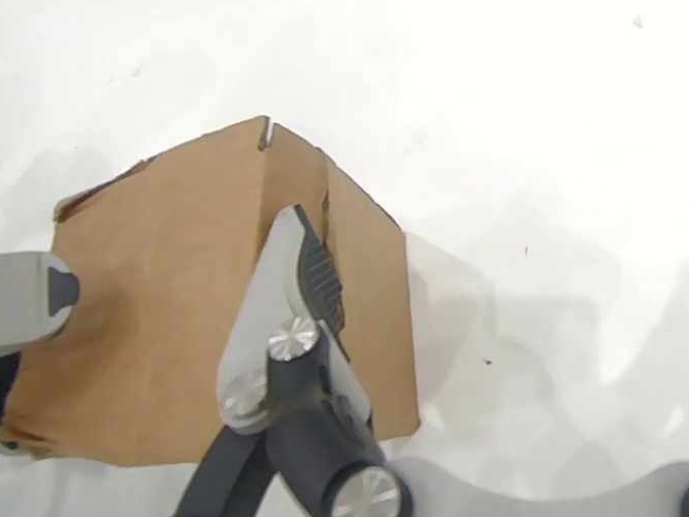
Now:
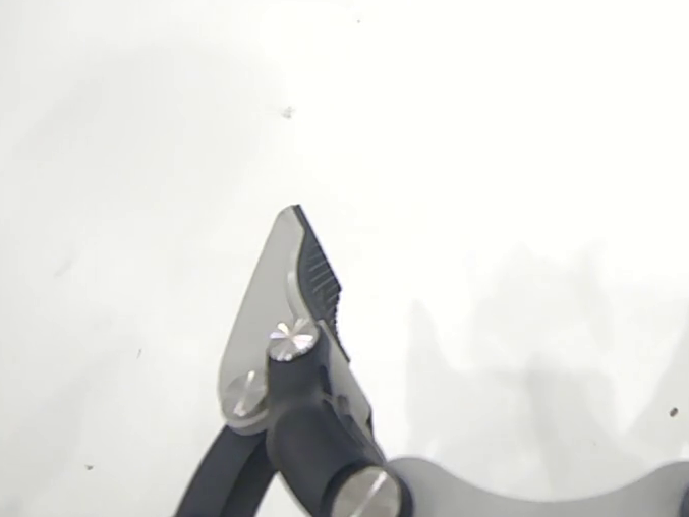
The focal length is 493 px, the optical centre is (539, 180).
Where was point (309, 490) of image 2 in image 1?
on the gripper
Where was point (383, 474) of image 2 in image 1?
on the gripper
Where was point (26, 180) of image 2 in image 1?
[338, 42]
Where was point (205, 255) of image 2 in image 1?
[576, 160]
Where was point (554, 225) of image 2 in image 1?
out of view
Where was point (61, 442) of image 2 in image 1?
[447, 329]
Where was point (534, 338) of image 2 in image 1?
out of view
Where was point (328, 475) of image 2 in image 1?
on the gripper
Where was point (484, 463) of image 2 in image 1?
out of view
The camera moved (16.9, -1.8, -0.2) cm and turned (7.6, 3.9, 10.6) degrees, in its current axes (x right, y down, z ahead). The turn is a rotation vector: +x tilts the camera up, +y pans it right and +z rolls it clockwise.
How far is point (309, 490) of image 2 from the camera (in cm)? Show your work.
Same point in image 1: it moves with the camera, so can't triangulate
Depth ≈ 6.3 cm
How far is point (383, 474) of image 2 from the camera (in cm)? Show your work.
Same point in image 1: it moves with the camera, so can't triangulate
Depth ≈ 5.6 cm
